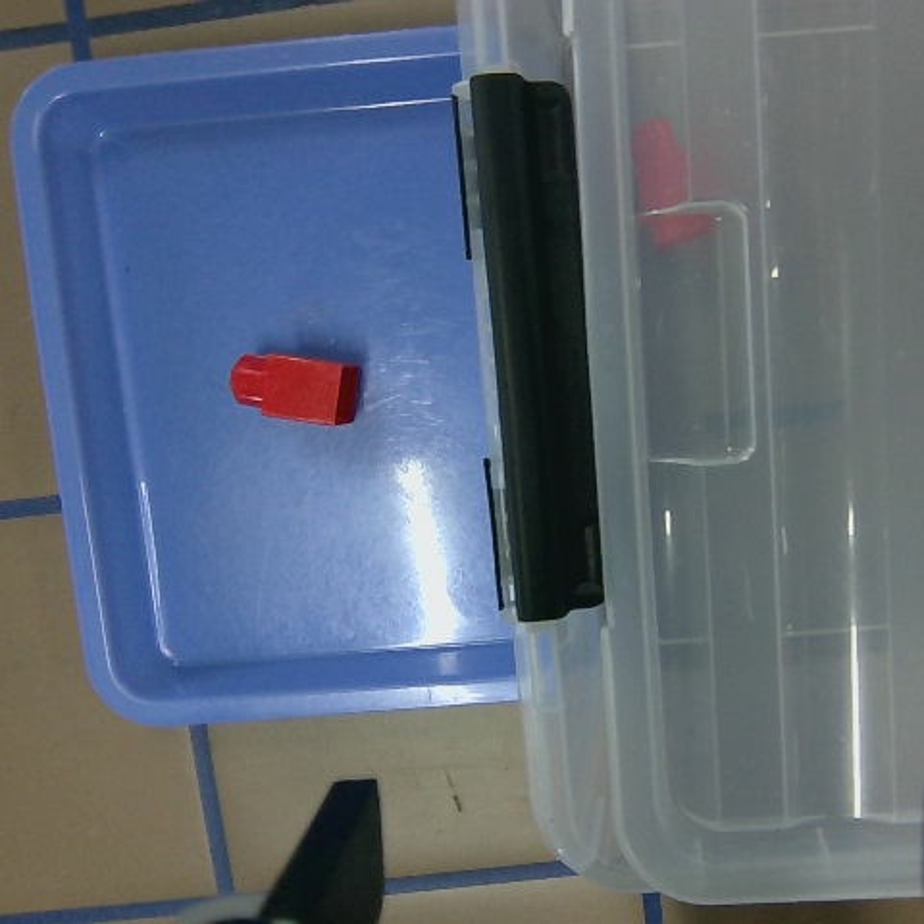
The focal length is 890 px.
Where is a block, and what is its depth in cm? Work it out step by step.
Pixel: (299, 385)
Endpoints: (229, 380), (359, 397)
Apparent size = √((359 - 229)² + (397 - 380)²) = 131 px
Actual size ≈ 6.2 cm
Depth = focal length · actual size / apparent size = 890 · 6.2 / 131 = 42.1 cm
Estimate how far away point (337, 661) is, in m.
0.47
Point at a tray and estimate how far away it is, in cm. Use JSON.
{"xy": [260, 638], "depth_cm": 47.7}
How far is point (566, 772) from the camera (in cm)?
30.9
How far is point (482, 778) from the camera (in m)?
0.48
